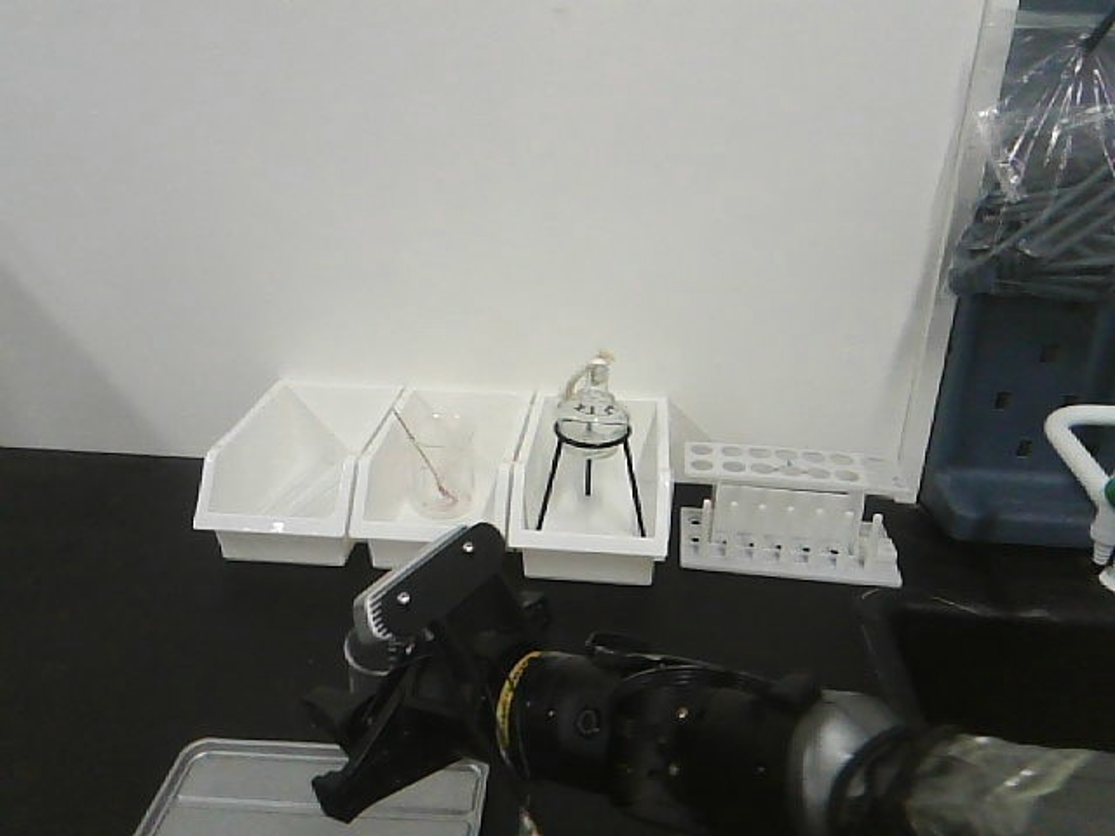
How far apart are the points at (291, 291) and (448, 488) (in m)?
0.293
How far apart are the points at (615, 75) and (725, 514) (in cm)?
46.4
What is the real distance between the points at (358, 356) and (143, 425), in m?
0.315
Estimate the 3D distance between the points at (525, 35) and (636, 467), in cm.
48.8
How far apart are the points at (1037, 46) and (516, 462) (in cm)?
61.8
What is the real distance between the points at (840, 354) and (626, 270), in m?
0.258
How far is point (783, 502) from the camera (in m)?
0.903
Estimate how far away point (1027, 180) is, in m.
0.788
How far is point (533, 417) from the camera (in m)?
0.971
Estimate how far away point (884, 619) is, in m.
0.826
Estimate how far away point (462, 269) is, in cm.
96.3
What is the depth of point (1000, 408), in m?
0.938
